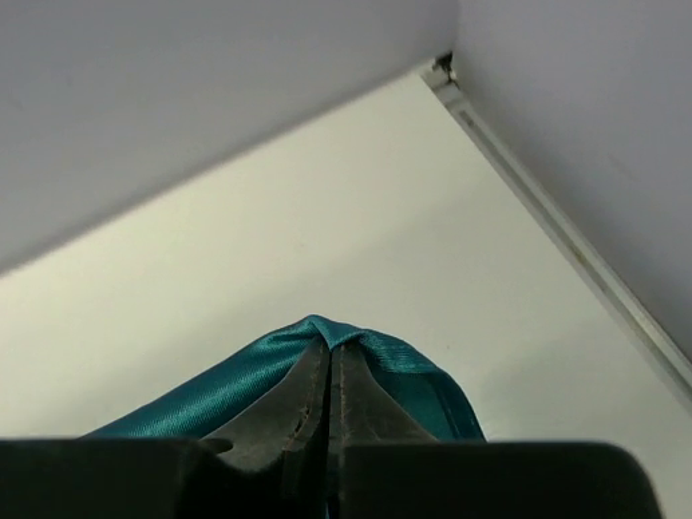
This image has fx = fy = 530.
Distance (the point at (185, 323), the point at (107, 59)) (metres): 0.25
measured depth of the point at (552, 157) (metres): 0.55
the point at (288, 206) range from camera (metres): 0.57
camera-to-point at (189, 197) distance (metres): 0.59
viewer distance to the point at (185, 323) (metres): 0.52
